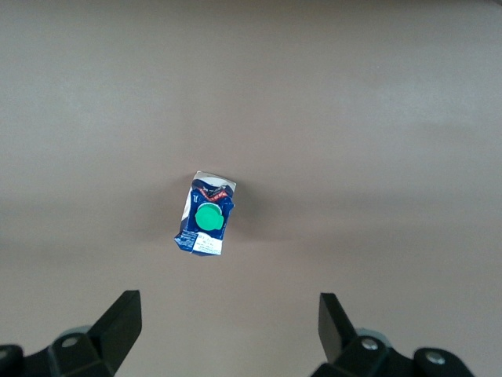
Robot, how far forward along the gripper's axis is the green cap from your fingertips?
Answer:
Around 21.0 centimeters.
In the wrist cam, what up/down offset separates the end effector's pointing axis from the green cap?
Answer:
0.3 centimeters up.
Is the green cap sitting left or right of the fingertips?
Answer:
Left.
